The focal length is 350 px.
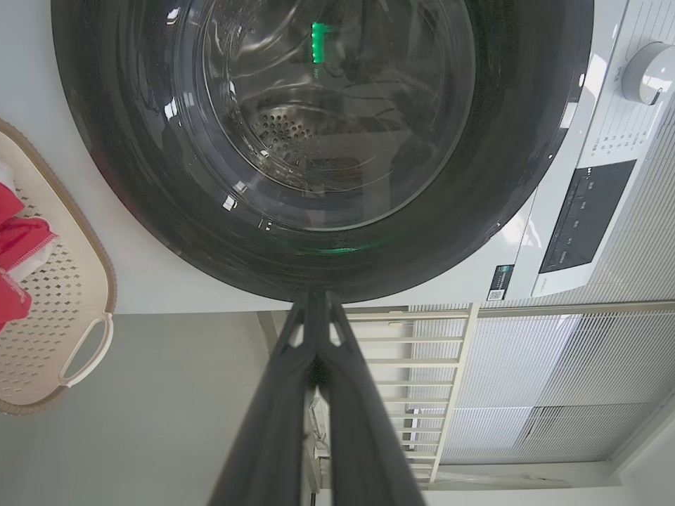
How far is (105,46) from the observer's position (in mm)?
291

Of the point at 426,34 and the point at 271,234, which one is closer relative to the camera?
the point at 426,34

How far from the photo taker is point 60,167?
378mm

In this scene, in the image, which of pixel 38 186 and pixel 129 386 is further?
pixel 129 386

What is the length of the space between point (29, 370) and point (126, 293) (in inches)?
5.51

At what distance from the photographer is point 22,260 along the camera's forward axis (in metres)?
0.36

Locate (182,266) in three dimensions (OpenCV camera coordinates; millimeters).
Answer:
(-206, 18, 443)

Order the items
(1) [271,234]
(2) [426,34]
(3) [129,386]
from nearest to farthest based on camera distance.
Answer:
1. (2) [426,34]
2. (1) [271,234]
3. (3) [129,386]

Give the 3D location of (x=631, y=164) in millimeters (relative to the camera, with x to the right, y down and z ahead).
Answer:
(367, -110, 435)

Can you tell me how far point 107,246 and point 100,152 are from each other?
14.7 cm

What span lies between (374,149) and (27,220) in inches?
15.92

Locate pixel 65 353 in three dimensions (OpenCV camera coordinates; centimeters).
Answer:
(-34.1, 12.7, 40.3)

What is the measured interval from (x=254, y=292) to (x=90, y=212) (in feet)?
0.76

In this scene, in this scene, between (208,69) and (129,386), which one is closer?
(208,69)

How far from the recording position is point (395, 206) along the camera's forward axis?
1.386 feet

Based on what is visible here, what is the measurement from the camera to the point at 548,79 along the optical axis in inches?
11.53

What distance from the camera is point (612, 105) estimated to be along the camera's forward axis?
384mm

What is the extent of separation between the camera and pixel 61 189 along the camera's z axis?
367 millimetres

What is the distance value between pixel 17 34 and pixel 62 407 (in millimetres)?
540

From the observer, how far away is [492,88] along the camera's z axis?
318 millimetres

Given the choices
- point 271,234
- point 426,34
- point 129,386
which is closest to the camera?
point 426,34

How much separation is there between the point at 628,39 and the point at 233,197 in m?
0.46

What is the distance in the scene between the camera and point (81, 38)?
0.29 meters
